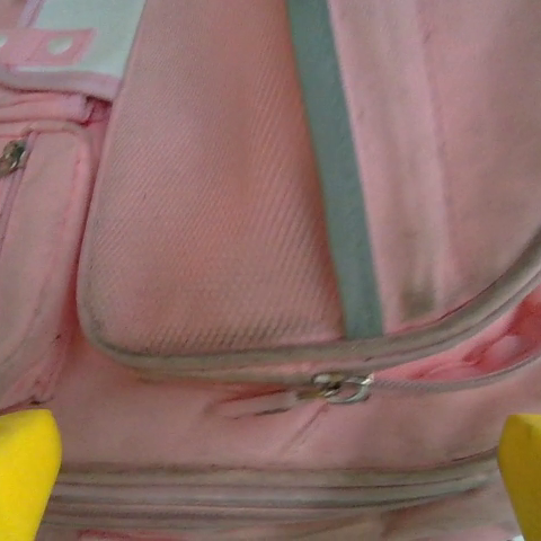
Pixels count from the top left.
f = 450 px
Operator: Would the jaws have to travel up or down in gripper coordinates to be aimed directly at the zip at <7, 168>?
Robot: up
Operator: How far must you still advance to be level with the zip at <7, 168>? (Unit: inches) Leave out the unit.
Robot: 3.9
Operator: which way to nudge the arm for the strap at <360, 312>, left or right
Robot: right
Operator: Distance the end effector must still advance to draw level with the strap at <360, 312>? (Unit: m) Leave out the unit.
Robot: 0.029
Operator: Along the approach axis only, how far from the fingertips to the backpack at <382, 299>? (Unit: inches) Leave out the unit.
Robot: 1.2
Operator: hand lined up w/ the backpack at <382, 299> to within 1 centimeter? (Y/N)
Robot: N
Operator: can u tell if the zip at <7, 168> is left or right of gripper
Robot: left
